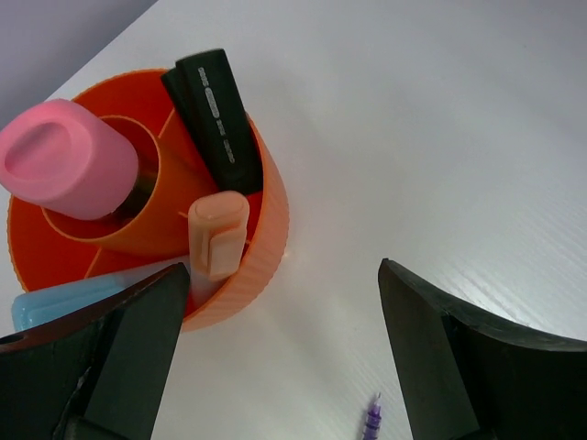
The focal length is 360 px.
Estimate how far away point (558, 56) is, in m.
0.261
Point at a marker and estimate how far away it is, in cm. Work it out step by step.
Pixel: (216, 215)
Opposite edges: (190, 249), (243, 249)
Span in pixels = 243 − 190 = 53 px
Physical span ≈ 2.3 cm
Distance = focal length × physical span / span in pixels = 360 × 2.3 / 53 = 15.6 cm
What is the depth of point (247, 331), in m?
0.252
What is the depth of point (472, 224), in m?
0.243
